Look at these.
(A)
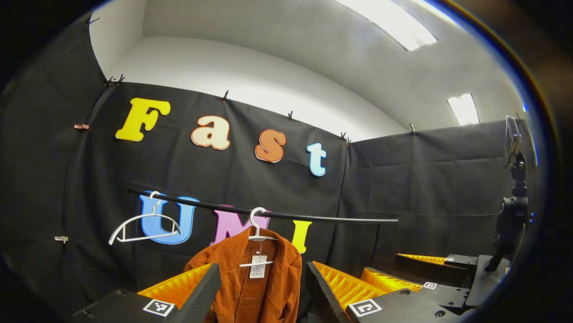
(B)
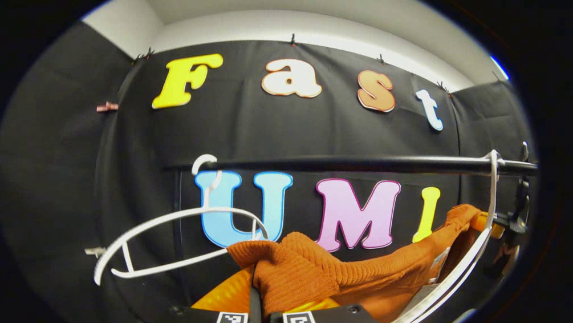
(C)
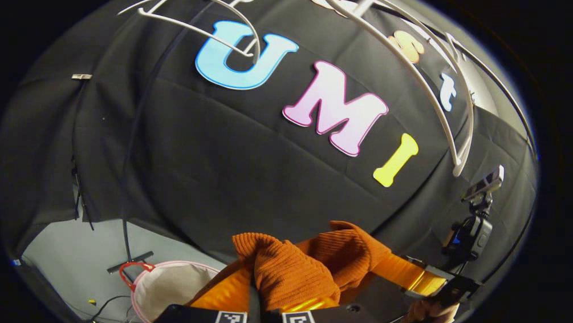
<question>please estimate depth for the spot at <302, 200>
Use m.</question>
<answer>0.76 m</answer>
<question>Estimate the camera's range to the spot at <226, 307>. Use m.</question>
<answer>0.06 m</answer>
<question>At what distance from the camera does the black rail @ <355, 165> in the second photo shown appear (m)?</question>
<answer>0.17 m</answer>
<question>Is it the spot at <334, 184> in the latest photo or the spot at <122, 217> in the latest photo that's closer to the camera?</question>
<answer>the spot at <122, 217> in the latest photo</answer>
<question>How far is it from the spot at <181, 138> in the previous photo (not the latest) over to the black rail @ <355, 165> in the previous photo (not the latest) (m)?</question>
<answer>0.61 m</answer>
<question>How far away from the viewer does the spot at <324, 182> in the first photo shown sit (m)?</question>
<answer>1.28 m</answer>
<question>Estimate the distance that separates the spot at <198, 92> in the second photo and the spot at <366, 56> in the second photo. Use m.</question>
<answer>0.85 m</answer>
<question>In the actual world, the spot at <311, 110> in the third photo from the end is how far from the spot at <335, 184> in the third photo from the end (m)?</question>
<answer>0.99 m</answer>
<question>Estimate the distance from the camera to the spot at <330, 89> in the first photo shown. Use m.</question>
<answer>2.13 m</answer>
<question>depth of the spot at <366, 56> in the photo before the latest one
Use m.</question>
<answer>0.75 m</answer>
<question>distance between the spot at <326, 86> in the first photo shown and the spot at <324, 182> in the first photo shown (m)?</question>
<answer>1.54 m</answer>
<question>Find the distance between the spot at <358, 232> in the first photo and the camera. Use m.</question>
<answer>1.15 m</answer>
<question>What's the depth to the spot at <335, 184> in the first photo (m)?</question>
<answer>1.32 m</answer>
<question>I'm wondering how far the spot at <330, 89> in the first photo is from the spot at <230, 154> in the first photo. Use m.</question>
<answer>1.74 m</answer>
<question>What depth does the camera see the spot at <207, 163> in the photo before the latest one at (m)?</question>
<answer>0.26 m</answer>
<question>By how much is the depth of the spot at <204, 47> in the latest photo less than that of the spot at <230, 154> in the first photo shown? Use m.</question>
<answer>0.53 m</answer>
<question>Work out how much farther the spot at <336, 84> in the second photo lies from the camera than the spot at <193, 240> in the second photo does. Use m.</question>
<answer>0.17 m</answer>
